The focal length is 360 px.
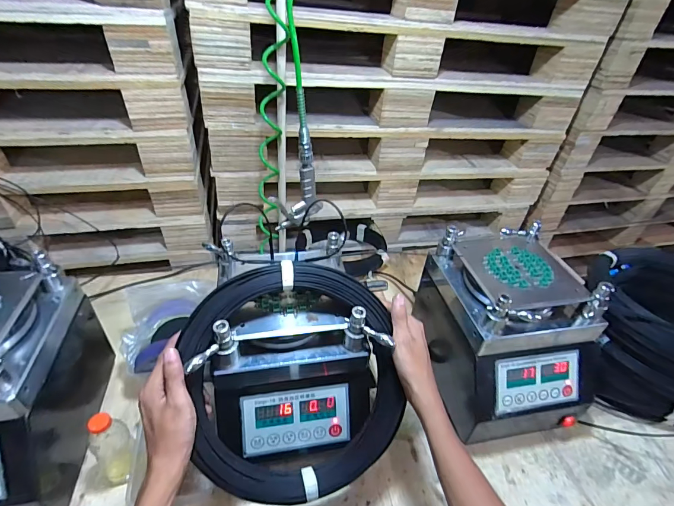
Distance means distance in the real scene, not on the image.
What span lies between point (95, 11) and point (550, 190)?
1.32m

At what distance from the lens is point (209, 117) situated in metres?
0.84

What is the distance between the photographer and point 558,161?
1141 mm

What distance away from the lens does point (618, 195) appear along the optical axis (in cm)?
119.0

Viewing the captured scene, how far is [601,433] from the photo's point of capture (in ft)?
2.22

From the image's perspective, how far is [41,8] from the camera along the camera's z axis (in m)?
0.67

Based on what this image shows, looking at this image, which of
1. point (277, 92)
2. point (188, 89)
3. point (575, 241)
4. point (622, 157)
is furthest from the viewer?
point (575, 241)

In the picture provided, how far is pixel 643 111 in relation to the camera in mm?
1309

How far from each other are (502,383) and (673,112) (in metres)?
1.27

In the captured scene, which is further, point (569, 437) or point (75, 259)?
point (75, 259)

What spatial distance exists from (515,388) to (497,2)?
1.25 metres

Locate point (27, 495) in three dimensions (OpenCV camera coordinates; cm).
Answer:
(-38.5, 30.2, 44.7)

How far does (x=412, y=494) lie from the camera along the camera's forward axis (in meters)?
0.58

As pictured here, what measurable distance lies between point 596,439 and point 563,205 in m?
0.82

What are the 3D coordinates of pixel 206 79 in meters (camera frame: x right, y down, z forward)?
(-0.289, -0.383, 0.792)

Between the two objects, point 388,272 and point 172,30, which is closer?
point 172,30

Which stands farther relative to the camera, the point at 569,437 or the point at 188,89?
the point at 188,89

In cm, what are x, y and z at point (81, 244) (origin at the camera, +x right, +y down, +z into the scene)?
(-72.2, -2.4, 101.4)

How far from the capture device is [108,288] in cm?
90.3

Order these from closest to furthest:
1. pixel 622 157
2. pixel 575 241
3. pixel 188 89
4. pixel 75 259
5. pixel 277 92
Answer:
pixel 277 92, pixel 188 89, pixel 75 259, pixel 622 157, pixel 575 241

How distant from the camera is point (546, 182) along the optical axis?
119.3 cm

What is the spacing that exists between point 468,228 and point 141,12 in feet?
3.60

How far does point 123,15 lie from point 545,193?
4.186 feet
